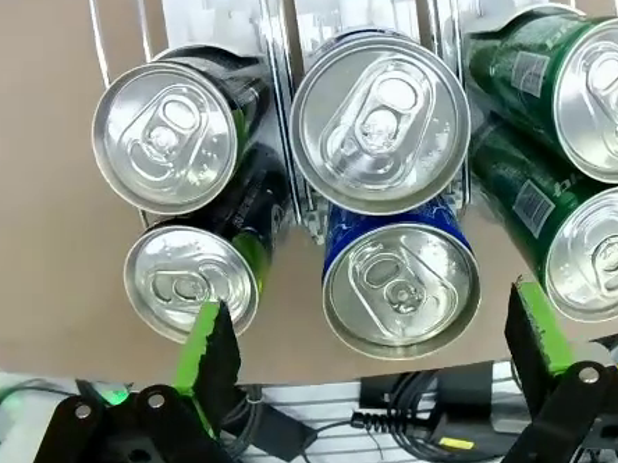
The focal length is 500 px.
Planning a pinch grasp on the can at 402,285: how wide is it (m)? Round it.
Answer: 0.05 m
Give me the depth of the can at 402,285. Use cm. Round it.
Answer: 15 cm
